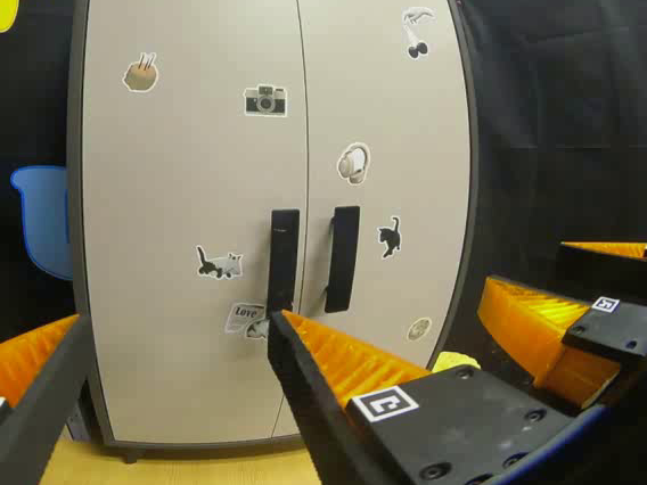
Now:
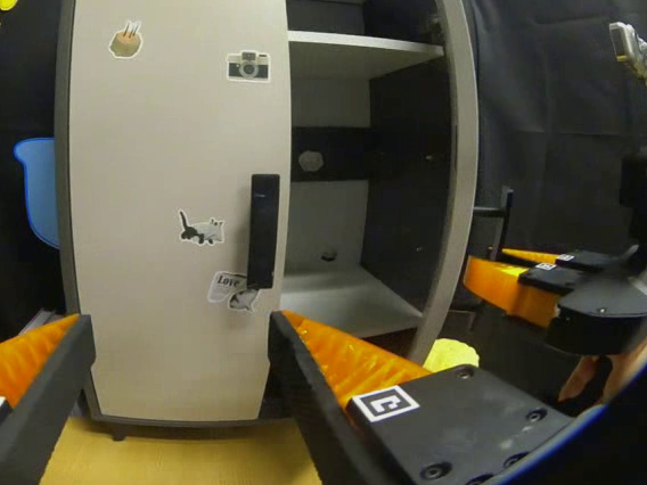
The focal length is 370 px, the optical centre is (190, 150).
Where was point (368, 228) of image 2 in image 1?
hidden
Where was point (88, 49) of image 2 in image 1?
[100, 80]
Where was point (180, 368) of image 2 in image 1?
[196, 396]
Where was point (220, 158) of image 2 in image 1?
[237, 193]
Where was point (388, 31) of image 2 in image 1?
hidden
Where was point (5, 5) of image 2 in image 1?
[0, 26]
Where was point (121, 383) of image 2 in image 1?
[134, 409]
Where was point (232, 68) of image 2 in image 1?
[250, 103]
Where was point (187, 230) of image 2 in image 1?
[205, 265]
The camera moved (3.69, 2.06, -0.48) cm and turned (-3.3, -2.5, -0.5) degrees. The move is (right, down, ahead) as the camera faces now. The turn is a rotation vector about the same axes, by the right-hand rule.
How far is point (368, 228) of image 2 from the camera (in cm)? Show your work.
Same point in image 1: hidden, so can't triangulate
Depth by eye ~ 71.2 cm
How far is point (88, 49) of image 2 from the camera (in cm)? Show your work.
Same point in image 1: (100, 80)
Lens distortion: too large to triangulate
Depth by eye ~ 40.3 cm
